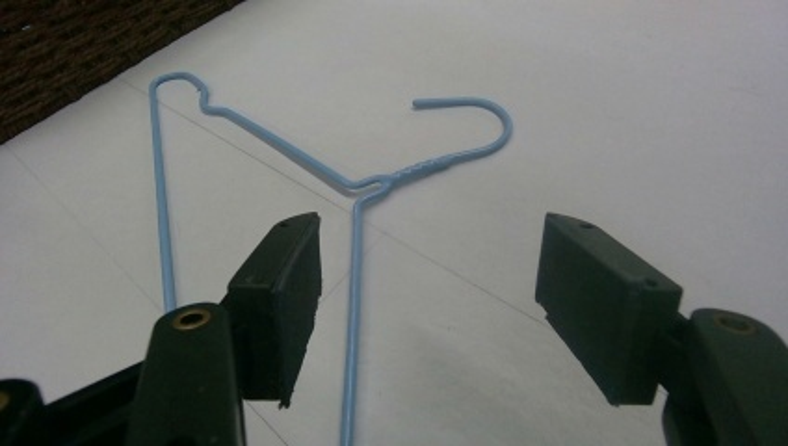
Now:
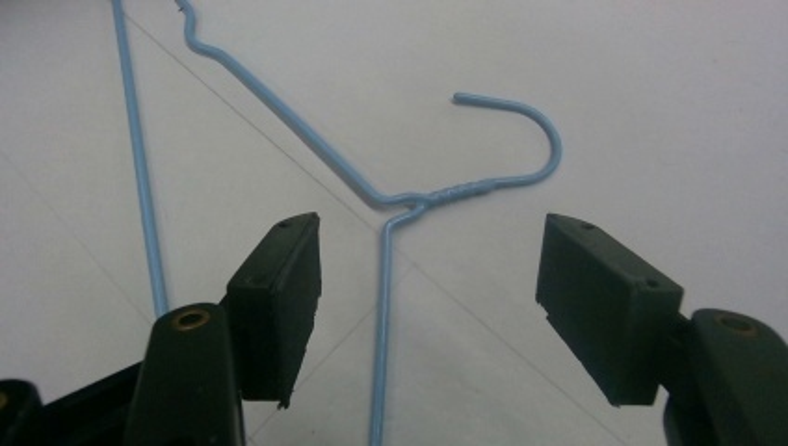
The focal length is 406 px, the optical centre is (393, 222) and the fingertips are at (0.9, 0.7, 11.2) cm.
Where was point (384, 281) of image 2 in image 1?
[355, 250]
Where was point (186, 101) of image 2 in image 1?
[199, 147]
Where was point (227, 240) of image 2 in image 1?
[227, 239]
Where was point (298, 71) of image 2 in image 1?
[285, 111]
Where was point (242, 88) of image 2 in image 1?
[242, 131]
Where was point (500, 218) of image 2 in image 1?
[460, 185]
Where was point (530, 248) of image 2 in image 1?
[490, 204]
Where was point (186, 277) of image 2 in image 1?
[192, 272]
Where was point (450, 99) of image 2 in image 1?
[410, 107]
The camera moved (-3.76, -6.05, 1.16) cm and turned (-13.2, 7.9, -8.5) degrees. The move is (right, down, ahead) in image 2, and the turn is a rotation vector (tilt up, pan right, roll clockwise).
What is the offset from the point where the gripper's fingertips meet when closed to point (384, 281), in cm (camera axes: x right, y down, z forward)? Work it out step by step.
In image 1: (355, 250)
Lens distortion: small
With the camera's turn undone = (355, 250) rotated by (13.2, -7.9, 8.5) degrees = (300, 145)
Parallax in y = 145 - 281 = -136 px
Pixels from centre = 145 - 222 = -77 px
Depth = (focal length * move down - pixels from centre * move ahead) / parallax = (406 * (-6.05) - (-77) * 1.16) / (-136) = (-2456.3 - (-89.32)) / (-136) = -2366.98 / (-136) = 17.4 cm
Right of the camera = (x - centre x) * depth / focal length = (384 - 393) * 17.4 / 406 = -0.4 cm
Down from the camera = (y - centre y) * depth / focal length = (281 - 222) * 17.4 / 406 = 2.5 cm
Offset = (right, down, depth) - fingertips = (-0.4, 2.5, 17.4) - (0.9, 0.7, 11.2) = (-1.3, 1.8, 6.2) cm
Would the fingertips close on that exact spot? no
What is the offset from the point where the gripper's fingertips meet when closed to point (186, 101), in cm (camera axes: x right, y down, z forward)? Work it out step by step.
In image 1: (199, 147)
Lens distortion: small
With the camera's turn undone = (199, 147) rotated by (13.2, -7.9, 8.5) degrees = (127, -6)
Parallax in y = -6 - 101 = -107 px
Pixels from centre = -6 - 222 = -228 px
Depth = (focal length * move down - pixels from centre * move ahead) / parallax = (406 * (-6.05) - (-228) * 1.16) / (-107) = (-2456.3 - (-264.48)) / (-107) = -2191.82 / (-107) = 20.5 cm
Right of the camera = (x - centre x) * depth / focal length = (186 - 393) * 20.5 / 406 = -10.5 cm
Down from the camera = (y - centre y) * depth / focal length = (101 - 222) * 20.5 / 406 = -6.1 cm
Offset = (right, down, depth) - fingertips = (-10.5, -6.1, 20.5) - (0.9, 0.7, 11.2) = (-11.4, -6.8, 9.3) cm
Would the fingertips close on that exact spot? no
